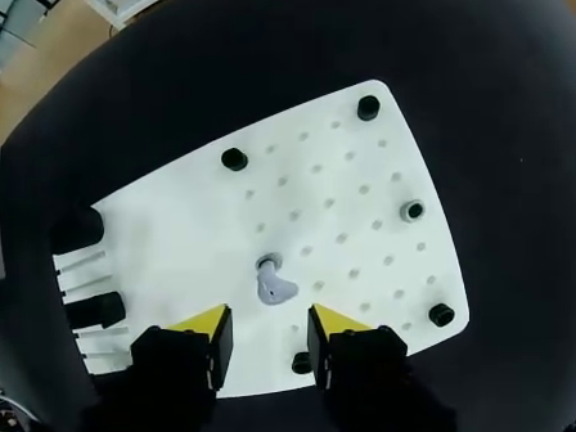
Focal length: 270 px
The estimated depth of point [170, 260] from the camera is 16 centimeters.
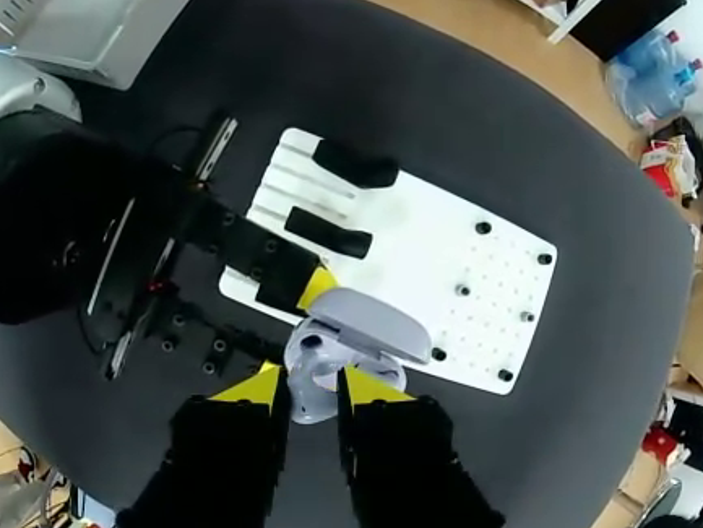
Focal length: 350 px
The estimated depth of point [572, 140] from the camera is 33 centimeters.
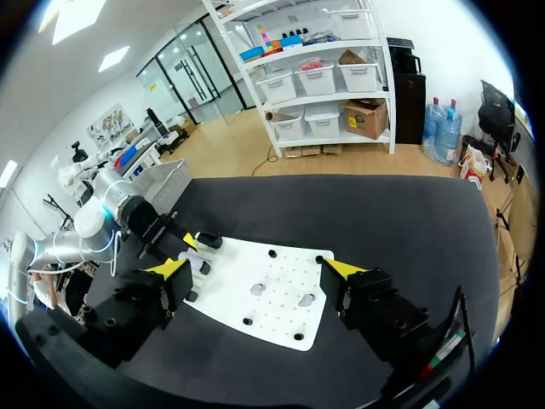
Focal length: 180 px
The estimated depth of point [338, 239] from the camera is 27 centimeters.
